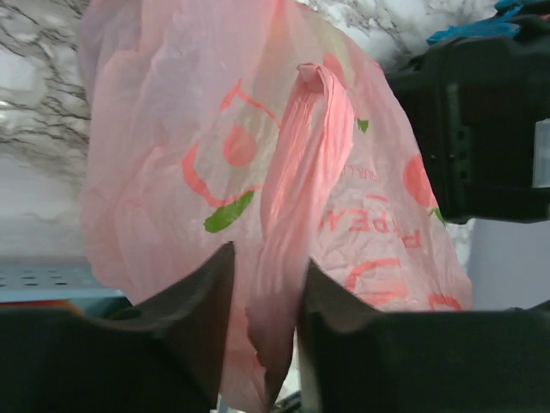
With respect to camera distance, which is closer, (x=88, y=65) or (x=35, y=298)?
(x=35, y=298)

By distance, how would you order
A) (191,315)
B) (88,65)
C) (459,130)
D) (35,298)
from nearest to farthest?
(191,315) → (35,298) → (88,65) → (459,130)

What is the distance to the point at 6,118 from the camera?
0.699 feet

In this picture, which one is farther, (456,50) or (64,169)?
(456,50)

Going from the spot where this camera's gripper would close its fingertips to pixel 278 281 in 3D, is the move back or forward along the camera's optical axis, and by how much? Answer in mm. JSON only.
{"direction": "back", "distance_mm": 34}

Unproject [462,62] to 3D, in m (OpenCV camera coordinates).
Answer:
(0.190, -0.152, 0.342)

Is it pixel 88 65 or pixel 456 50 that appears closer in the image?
pixel 88 65

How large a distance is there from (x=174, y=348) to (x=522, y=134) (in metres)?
0.386

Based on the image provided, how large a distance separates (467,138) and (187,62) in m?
0.305

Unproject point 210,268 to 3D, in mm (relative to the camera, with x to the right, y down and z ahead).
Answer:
(-22, 19, 112)

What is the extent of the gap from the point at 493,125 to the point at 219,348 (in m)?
0.361

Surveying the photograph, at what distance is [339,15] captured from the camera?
39.4cm

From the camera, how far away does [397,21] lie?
0.469m

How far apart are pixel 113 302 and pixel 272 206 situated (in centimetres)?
19.9

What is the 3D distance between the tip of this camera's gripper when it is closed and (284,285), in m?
0.036

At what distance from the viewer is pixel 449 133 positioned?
0.367 m

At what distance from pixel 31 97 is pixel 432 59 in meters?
0.368

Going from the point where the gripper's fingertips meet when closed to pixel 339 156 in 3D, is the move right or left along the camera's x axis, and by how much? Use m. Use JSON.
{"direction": "right", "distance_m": 0.030}

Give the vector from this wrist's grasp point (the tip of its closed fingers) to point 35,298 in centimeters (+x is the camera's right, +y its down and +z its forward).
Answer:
(-11.6, 2.6, 2.0)

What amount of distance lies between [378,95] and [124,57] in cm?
19.5

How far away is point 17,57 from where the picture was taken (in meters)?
0.212

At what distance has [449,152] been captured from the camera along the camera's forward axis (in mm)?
378

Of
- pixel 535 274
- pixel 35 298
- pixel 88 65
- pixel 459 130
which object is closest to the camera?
pixel 35 298

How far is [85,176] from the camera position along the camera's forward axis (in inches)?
9.73

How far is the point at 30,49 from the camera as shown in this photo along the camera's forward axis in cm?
21.5

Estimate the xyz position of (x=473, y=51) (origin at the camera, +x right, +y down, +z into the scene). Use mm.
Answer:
(199, -162, 339)

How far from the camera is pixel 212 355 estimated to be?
0.090 metres
